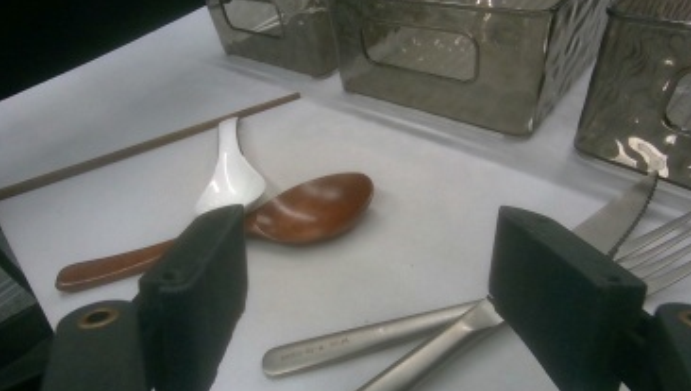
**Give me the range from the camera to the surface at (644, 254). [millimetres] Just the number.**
182

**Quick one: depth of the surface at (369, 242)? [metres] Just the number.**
0.214

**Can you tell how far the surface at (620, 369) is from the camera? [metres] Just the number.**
0.069

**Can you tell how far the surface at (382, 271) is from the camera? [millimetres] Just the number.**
200

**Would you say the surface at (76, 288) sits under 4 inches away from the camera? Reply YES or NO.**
NO

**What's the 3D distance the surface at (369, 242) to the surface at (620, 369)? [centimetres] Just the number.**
14.9

